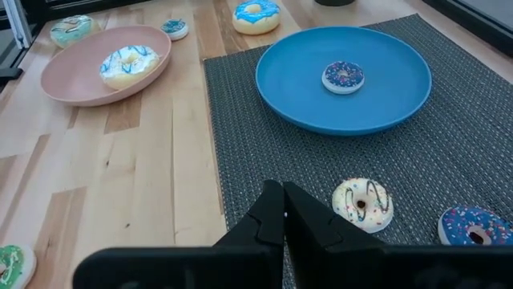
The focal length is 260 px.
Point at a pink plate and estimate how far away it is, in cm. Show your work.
Position in the image: (74, 85)
Edge pixels: (42, 88), (171, 45)
Apparent size = sqrt((171 - 42)^2 + (88 - 45)^2) = 136 px
Physical size: about 18.5 cm
Distance = focal length * physical size / apparent size = 260 * 18.5 / 136 = 35.4 cm
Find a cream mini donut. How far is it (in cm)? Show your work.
Position in the image: (255, 20)
Edge pixels: (232, 17), (279, 17)
Apparent size = 279 - 232 = 47 px
Physical size: about 7.7 cm
Distance = focal length * physical size / apparent size = 260 * 7.7 / 47 = 42.6 cm
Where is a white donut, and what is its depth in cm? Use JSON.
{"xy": [362, 199], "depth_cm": 22.4}
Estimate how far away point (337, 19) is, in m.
0.443
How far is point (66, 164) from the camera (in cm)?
29.7
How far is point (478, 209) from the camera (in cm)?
20.5
